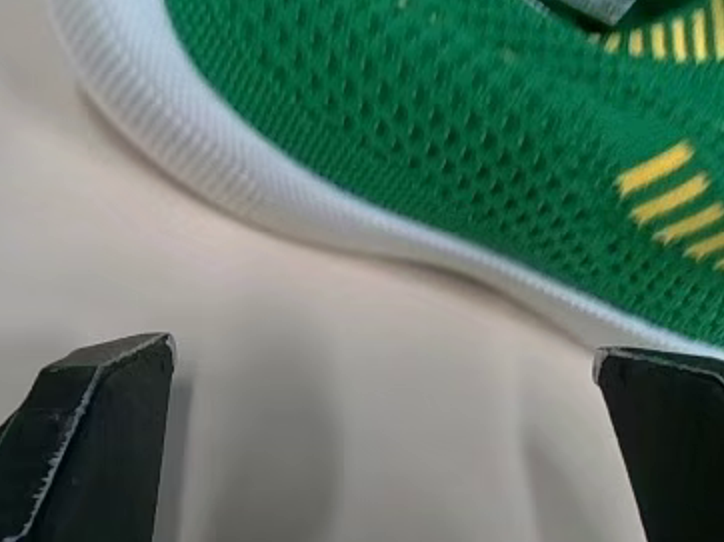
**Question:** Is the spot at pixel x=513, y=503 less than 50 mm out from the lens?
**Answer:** No.

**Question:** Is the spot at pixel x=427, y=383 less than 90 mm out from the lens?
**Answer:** No.

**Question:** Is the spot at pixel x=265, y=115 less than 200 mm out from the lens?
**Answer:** Yes.

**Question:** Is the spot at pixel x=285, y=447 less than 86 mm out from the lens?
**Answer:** No.

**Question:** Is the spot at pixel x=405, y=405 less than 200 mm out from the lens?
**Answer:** Yes.

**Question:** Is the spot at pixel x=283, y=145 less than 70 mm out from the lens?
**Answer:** No.

